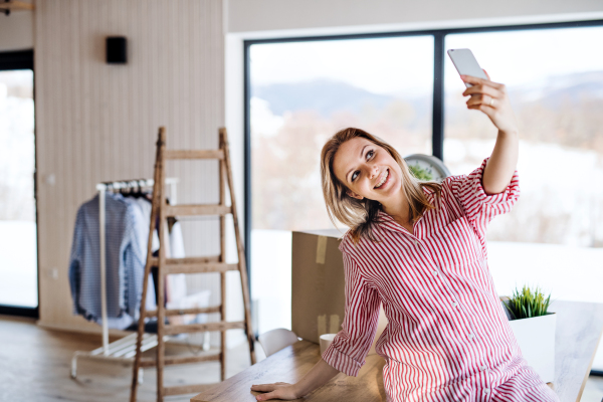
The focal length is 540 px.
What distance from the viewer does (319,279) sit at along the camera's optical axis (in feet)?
5.41

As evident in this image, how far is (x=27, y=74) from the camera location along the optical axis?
178 inches

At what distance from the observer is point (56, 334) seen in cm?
421

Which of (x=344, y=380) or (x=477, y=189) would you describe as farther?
(x=344, y=380)

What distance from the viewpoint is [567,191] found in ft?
11.1

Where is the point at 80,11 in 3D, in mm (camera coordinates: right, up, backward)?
(-1680, 1443, -4090)

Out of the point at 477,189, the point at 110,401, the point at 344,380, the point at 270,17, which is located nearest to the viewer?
the point at 477,189

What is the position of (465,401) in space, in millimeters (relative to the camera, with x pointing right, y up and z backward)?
(340, -415, -1111)

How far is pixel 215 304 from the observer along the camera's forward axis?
392 centimetres

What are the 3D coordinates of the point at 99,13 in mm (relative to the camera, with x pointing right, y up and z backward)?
(-1514, 1409, -4035)

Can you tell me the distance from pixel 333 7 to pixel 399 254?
8.80 feet

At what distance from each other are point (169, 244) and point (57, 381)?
3.47 feet

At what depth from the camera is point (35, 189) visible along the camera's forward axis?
175 inches

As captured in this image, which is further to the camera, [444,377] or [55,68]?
[55,68]

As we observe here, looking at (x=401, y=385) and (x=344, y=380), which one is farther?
(x=344, y=380)

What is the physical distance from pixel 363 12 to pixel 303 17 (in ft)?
1.33

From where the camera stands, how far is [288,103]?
392 centimetres

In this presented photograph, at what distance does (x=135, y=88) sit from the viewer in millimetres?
4000

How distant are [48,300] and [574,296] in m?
3.93

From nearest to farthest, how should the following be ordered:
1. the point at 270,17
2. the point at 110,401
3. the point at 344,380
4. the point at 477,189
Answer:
the point at 477,189 < the point at 344,380 < the point at 110,401 < the point at 270,17

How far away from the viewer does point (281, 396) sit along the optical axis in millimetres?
1264

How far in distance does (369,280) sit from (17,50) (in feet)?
14.0

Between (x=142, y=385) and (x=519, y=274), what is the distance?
8.13ft
